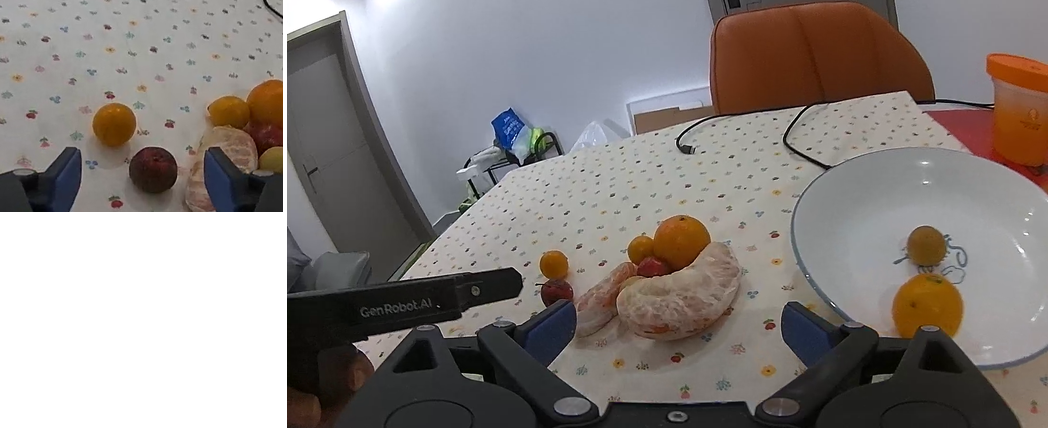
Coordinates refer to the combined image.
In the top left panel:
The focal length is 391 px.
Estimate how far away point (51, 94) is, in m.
0.26
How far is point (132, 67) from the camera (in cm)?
29.7
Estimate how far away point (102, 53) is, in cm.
30.6
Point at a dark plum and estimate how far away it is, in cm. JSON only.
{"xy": [153, 169], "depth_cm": 19.9}
